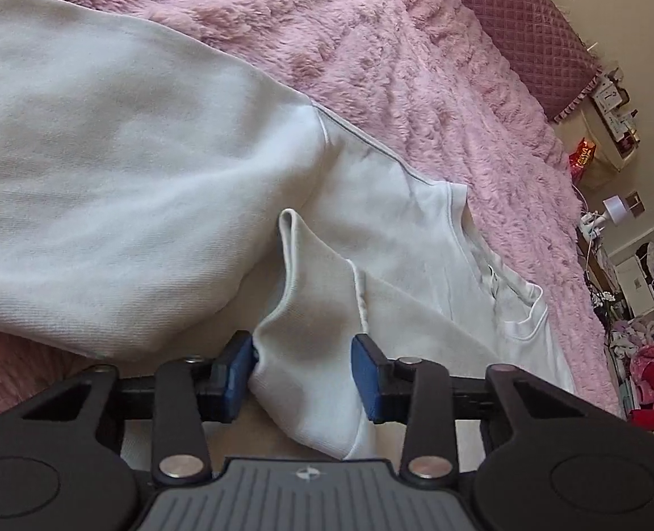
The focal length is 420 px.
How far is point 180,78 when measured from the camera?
20.9 centimetres

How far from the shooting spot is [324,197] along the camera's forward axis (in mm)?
258

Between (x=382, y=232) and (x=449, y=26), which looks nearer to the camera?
(x=382, y=232)

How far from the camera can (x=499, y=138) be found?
1001 mm

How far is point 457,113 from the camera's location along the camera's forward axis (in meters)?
0.722

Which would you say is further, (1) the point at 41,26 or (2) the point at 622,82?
(2) the point at 622,82

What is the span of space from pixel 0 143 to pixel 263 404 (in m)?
0.140

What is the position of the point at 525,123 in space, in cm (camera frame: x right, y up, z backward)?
(69.3, 48.0, -129.4)

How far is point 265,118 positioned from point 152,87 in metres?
0.078

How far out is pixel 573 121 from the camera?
1648 millimetres

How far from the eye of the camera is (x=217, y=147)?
205mm

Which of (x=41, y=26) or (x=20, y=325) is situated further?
(x=41, y=26)

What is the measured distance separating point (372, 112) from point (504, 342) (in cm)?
25.3

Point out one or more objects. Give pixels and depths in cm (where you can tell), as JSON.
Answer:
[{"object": "white shirt", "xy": [78, 148], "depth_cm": 14.6}, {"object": "fluffy pink blanket", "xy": [390, 23]}]

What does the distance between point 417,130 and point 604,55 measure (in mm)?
1918

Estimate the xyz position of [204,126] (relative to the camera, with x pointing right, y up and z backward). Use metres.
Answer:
(-0.064, 0.072, -0.207)

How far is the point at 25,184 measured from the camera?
0.406ft

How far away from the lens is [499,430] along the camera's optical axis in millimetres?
80
